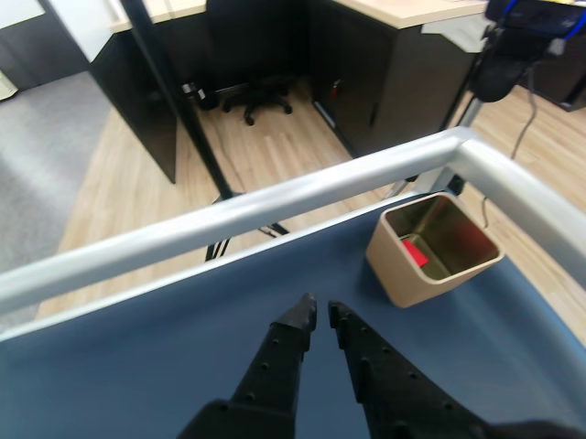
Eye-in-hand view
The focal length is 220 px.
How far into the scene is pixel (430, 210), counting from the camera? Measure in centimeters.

26.3 centimeters

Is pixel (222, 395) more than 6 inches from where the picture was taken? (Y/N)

Y

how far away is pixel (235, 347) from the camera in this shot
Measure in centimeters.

25.9 centimeters

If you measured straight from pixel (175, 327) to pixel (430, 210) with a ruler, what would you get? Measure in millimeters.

336 millimeters

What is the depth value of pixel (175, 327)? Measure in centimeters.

27.4 centimeters

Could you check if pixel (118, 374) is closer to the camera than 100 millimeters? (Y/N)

N

